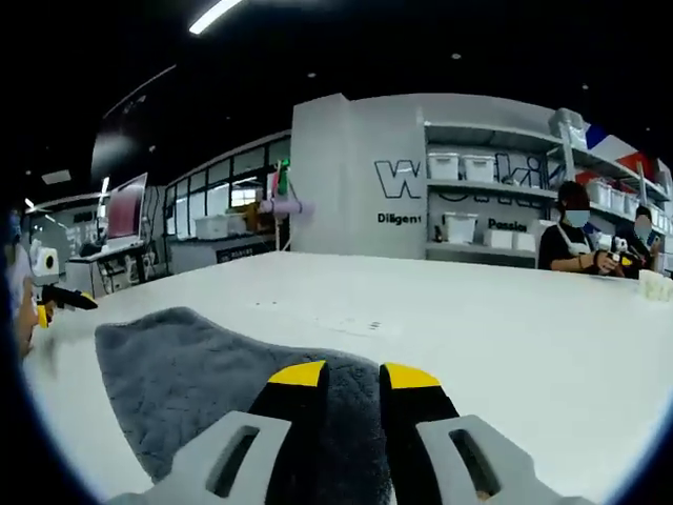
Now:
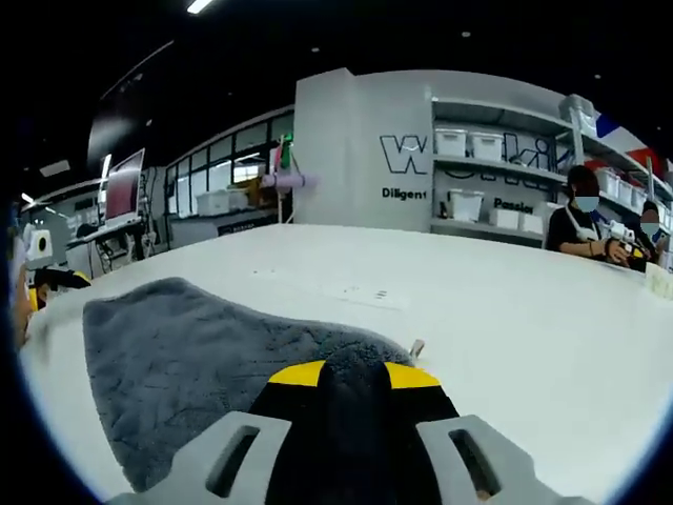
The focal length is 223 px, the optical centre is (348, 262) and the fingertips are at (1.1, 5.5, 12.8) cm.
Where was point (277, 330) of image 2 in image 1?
[281, 357]
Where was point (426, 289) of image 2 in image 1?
[417, 319]
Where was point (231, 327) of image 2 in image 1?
[241, 358]
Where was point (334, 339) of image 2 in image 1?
[330, 362]
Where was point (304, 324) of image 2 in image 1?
[304, 351]
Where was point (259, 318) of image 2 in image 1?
[265, 348]
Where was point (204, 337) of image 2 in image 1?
[218, 366]
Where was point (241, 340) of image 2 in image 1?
[251, 368]
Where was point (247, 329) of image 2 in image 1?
[256, 359]
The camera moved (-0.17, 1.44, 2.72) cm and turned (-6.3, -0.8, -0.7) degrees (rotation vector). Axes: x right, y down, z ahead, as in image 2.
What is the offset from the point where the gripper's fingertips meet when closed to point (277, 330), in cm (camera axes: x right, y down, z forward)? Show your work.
Same point in image 1: (281, 357)
Lens distortion: too large to triangulate
Depth by eye ≈ 15.2 cm
Right of the camera ≈ -5.3 cm
Down from the camera ≈ 5.0 cm
From the fingertips = (right, down, depth) - fingertips = (-5.3, 5.0, 15.2) - (1.1, 5.5, 12.8) = (-6.4, -0.5, 2.4) cm
Would closing now pinch that exact spot? no
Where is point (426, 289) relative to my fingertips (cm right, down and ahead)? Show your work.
Same point in image 1: (417, 319)
Lens distortion: small
With the camera's turn undone = (417, 319) rotated by (6.3, 0.8, 0.7) degrees = (418, 295)
Disparity in x = 418 - 426 = -8 px, too small to triangulate
Depth by eye ≈ 32.4 cm
Right of the camera ≈ 11.8 cm
Down from the camera ≈ 4.2 cm
From the fingertips = (right, down, depth) - fingertips = (11.8, 4.2, 32.4) - (1.1, 5.5, 12.8) = (10.7, -1.3, 19.6) cm
Would closing now pinch that exact spot? no
